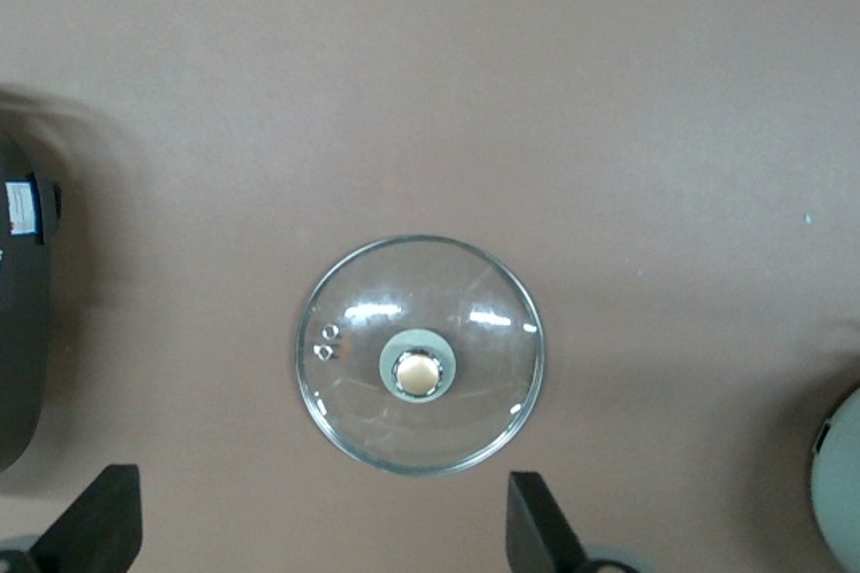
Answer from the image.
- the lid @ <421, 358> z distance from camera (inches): 21.9
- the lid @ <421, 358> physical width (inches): 9.5
